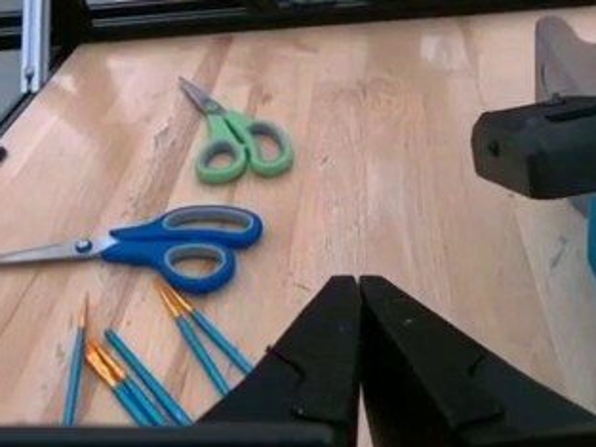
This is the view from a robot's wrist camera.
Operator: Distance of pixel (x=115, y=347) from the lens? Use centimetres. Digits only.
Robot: 34.2
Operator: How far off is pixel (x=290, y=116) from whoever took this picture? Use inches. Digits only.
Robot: 20.3
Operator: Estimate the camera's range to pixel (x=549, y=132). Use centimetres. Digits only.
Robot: 16.3
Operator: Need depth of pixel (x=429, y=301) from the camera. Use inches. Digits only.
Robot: 13.5
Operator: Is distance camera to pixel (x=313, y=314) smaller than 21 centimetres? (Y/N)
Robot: Y.
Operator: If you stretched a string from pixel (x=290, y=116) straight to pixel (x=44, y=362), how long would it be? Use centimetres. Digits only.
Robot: 27.4
